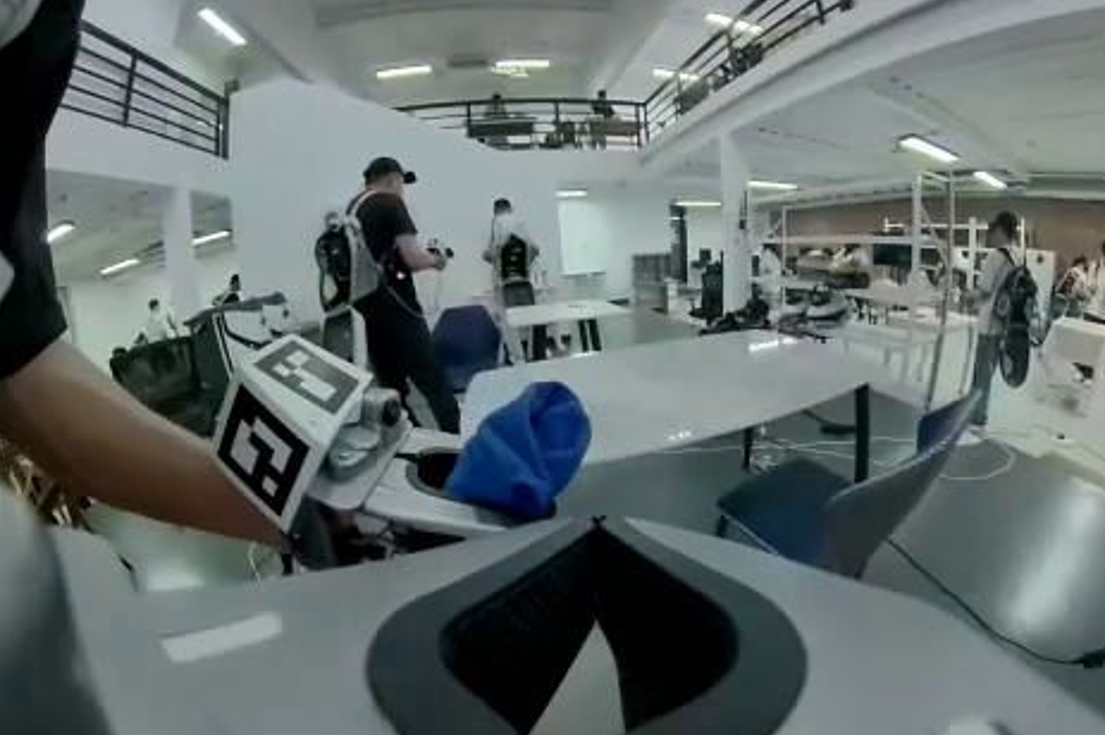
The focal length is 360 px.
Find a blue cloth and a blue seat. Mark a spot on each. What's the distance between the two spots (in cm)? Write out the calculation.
Blue cloth: pixel (523, 454), depth ≈ 18.9 cm
Blue seat: pixel (800, 509), depth ≈ 79.8 cm
Offset in the image plane ≈ 63.5 cm
Depth offset = 79.8 − 18.9 = 60.9 cm
Total distance = √(offset in the image plane² + depth offset²) = √(63.5² + 60.9²) = 88.0 cm
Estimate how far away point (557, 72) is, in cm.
465.6
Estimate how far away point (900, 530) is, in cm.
106.9
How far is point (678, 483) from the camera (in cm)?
158.5
